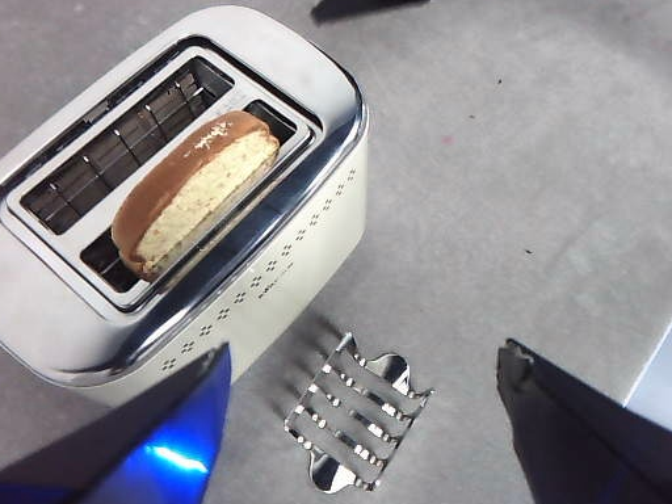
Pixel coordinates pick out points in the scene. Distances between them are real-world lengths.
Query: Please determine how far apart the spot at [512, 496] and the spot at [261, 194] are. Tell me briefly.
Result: It comes to 0.295 m.
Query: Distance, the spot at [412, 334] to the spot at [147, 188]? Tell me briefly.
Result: ~0.272 m
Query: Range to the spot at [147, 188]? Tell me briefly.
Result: Roughly 0.295 m from the viewpoint.
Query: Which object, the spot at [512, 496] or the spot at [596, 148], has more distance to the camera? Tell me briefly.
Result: The farther one is the spot at [596, 148].
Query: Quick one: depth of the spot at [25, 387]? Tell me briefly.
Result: The spot at [25, 387] sits about 0.493 m away.
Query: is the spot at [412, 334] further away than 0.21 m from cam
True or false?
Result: True
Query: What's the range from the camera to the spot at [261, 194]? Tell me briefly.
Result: Looks like 0.343 m.
